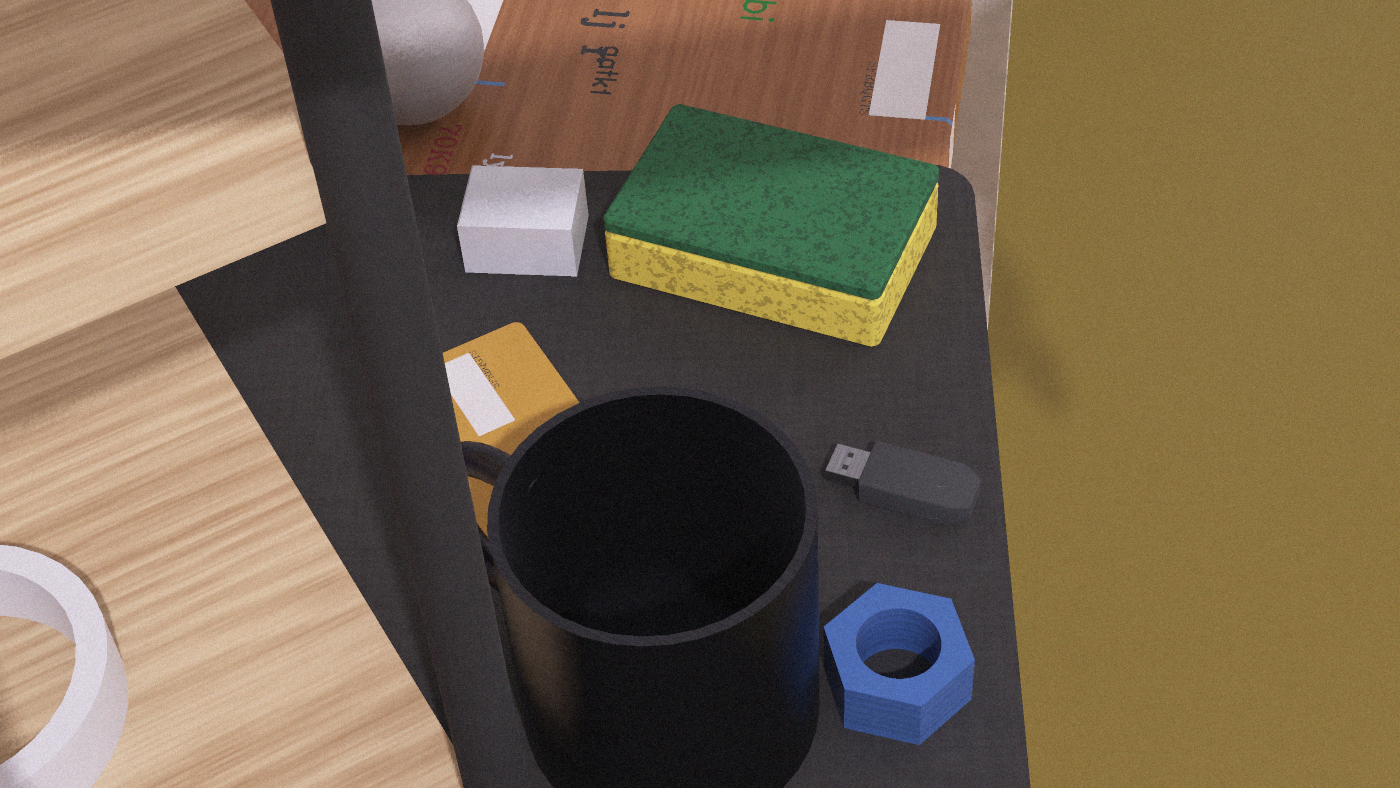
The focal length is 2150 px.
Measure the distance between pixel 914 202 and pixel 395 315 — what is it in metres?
0.33

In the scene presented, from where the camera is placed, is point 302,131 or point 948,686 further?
point 948,686

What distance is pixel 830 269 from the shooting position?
0.71 meters

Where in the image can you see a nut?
(905, 630)

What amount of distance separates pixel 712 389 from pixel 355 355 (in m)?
0.12

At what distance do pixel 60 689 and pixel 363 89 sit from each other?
310 millimetres

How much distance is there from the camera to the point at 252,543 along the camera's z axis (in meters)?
0.66

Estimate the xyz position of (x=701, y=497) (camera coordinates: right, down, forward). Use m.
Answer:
(0.000, 0.030, 0.621)

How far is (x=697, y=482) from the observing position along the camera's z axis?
61.7 cm

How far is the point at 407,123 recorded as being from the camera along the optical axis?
0.79 m

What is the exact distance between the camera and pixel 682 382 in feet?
2.35

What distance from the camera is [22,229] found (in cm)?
39.2

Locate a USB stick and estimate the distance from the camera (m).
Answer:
(907, 481), 0.670 m

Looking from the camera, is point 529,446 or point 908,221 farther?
point 908,221

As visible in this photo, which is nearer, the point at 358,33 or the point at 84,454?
the point at 358,33

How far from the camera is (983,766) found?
61.3cm

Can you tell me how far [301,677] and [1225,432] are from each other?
115.1 centimetres

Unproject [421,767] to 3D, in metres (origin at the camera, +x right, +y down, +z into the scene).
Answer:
(-0.078, 0.105, 0.605)

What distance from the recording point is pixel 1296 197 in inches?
71.67
